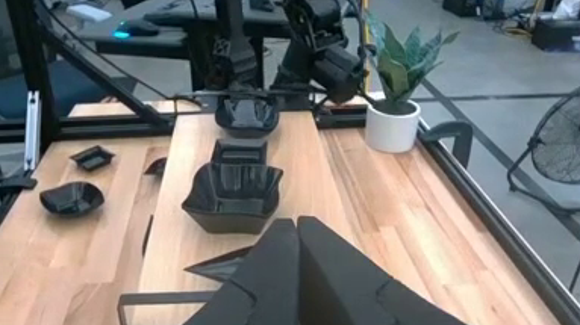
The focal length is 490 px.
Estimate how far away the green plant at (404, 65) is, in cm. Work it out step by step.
Real span ≈ 14.9 cm
Edges: (395, 114), (411, 32)
Apparent span = √((411 − 395)² + (114 − 32)²) = 84 px
Depth = focal length × real span / apparent span = 490 × 14.9 / 84 = 86.9 cm
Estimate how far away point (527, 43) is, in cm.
419.2
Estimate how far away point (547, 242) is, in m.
1.955
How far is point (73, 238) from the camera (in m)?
0.706
